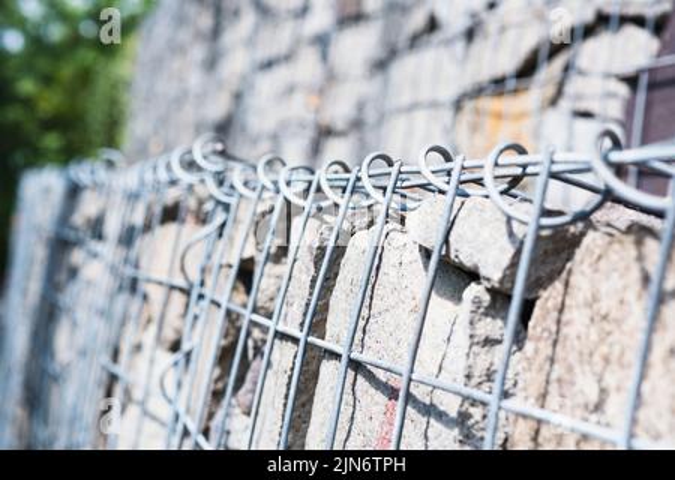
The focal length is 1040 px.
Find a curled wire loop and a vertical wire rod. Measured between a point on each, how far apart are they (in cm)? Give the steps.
Curled wire loop: at (519, 213), depth: about 44.8 cm
Vertical wire rod: at (516, 302), depth: about 44.0 cm
Gap in the image plane: about 3.8 cm
Depth gap = 44.8 - 44.0 = 0.8 cm
Total distance = sqrt(gap in the image plane^2 + depth gap^2) = sqrt(3.8^2 + 0.8^2) = 3.9 cm
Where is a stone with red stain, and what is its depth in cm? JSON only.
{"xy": [389, 341], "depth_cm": 52.5}
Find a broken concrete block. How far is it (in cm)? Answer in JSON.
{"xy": [290, 347], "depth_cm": 58.8}
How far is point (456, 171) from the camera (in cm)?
47.9
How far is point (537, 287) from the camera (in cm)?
46.6
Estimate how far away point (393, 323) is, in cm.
52.4
